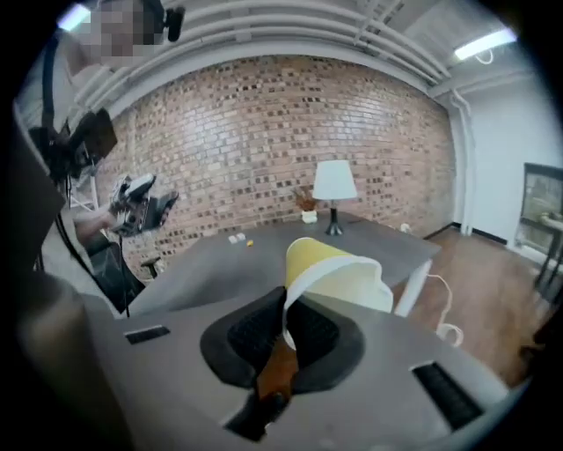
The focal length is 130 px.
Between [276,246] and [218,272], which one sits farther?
[276,246]

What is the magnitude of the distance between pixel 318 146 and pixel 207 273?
1176mm

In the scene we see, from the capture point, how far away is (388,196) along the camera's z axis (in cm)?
119.3

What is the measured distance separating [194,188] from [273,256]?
3.099 feet

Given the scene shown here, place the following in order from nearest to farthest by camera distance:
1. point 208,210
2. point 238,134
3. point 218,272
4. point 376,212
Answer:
point 218,272
point 238,134
point 208,210
point 376,212

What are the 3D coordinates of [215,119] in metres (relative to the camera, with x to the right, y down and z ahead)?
(-0.544, -0.860, 0.870)

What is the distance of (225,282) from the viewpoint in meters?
0.409

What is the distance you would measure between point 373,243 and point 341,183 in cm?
29.2

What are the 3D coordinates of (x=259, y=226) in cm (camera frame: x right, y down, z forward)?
(-16.8, 3.0, 102.5)

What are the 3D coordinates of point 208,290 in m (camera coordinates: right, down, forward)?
(-0.236, 0.218, 0.373)

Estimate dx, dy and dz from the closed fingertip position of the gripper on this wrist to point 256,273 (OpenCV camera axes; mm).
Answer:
(-81, 124, 336)

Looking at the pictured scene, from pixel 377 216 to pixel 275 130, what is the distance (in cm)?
130.2

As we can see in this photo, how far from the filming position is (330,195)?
1.822ft

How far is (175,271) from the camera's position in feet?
1.627

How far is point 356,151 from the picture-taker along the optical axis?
1.046 m

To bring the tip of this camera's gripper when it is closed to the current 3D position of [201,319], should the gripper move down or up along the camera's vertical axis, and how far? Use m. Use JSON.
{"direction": "down", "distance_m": 0.189}

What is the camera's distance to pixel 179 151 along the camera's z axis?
899 millimetres

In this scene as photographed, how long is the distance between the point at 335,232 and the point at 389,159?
1188mm

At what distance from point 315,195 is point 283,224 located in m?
0.417

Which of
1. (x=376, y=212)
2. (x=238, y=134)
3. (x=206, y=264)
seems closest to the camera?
(x=206, y=264)

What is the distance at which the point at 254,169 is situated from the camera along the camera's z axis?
1014 mm

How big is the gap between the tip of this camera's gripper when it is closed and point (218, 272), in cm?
45.7

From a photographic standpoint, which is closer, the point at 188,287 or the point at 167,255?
the point at 188,287

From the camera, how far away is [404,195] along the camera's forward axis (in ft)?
3.973

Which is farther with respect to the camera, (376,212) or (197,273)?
(376,212)

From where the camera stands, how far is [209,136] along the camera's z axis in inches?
35.50

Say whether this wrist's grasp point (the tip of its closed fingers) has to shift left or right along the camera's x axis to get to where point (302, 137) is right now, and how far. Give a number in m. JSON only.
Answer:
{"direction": "right", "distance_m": 0.177}
